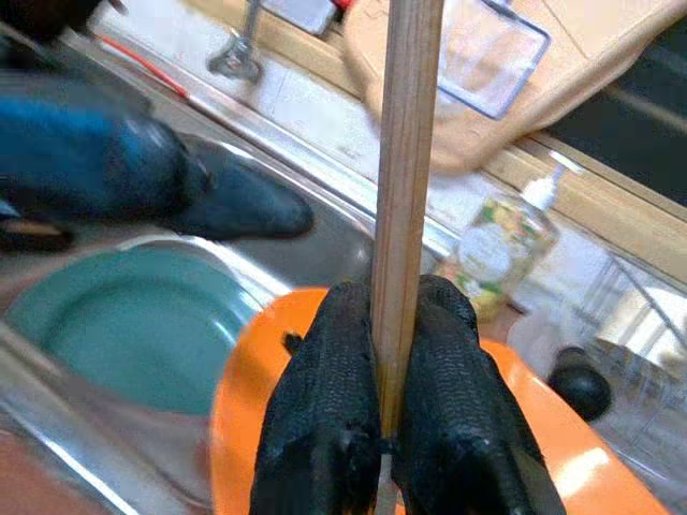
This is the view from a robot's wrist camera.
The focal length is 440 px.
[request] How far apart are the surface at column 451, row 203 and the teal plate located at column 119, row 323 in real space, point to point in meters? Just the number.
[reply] 0.424
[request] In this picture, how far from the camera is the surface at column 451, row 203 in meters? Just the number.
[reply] 0.586
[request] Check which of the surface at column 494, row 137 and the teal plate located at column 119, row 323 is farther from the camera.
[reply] surface at column 494, row 137
